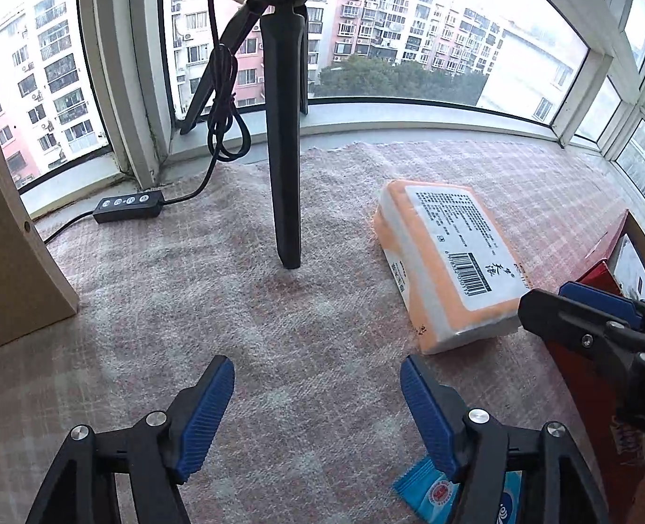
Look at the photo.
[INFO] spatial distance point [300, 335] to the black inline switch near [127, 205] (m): 0.188
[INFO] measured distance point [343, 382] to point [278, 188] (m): 0.127
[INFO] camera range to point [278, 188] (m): 0.179
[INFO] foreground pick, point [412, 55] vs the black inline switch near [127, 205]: black inline switch near [127, 205]
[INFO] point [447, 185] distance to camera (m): 0.213
